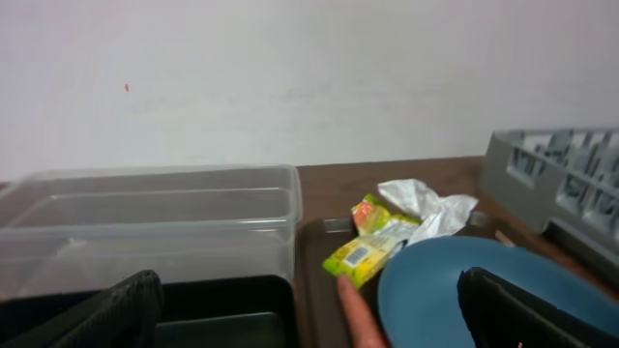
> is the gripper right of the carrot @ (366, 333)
nope
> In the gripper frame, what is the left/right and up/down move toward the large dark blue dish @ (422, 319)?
10.7 centimeters to the right / 18.6 centimeters down
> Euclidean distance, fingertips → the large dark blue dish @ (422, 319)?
25.5 centimeters
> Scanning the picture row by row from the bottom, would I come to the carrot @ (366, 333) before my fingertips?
yep
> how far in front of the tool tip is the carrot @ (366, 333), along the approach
10.6 centimeters
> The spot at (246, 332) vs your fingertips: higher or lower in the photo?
lower
